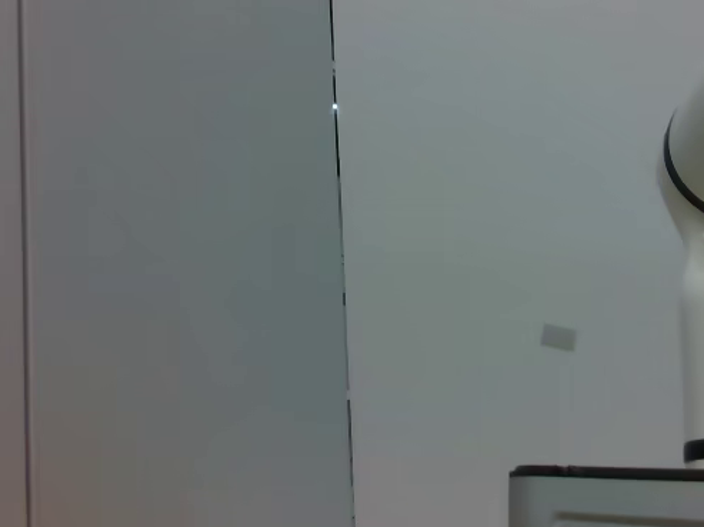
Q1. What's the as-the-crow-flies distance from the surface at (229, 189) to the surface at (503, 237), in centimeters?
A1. 28.7 cm

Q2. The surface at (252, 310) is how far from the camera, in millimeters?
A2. 695 mm

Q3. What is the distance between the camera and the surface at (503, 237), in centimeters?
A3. 82.9 cm

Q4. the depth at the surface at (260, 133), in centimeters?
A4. 72.6 cm

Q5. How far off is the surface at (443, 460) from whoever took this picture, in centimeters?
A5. 83.5 cm

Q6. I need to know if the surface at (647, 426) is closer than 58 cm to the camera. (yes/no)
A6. no

